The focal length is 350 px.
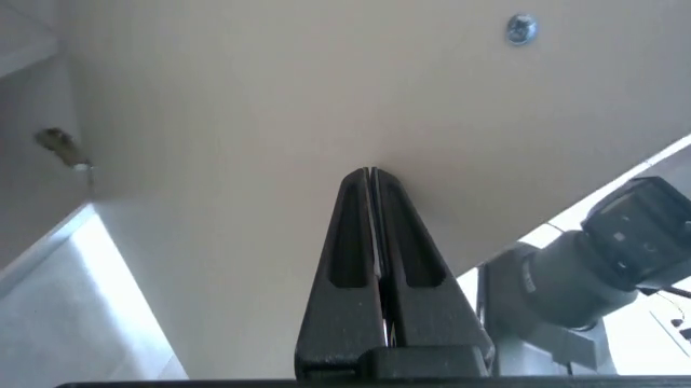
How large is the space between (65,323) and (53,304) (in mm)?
38

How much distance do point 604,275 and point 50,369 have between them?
71.0cm

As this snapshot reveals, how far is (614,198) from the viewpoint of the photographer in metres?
0.286

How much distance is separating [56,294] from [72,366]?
11.9 cm

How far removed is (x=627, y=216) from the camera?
280 millimetres

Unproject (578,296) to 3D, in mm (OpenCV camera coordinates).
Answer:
(210, 91, 315)

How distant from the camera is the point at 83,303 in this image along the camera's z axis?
56.0 centimetres

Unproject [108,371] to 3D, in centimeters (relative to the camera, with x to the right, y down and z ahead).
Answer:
(-36.8, 26.9, 52.9)

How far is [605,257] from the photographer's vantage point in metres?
0.298

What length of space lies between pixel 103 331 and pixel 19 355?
0.325 ft

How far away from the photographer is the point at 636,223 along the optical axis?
27.7 centimetres

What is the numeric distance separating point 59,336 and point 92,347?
0.048 metres

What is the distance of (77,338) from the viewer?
531 millimetres

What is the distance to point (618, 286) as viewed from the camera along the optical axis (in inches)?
11.72

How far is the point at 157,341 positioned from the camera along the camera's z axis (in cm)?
58.4

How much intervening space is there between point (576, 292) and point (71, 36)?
0.528 metres

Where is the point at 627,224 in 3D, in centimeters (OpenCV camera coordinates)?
(22.8, 2.2, 28.1)

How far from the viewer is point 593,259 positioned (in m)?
0.303
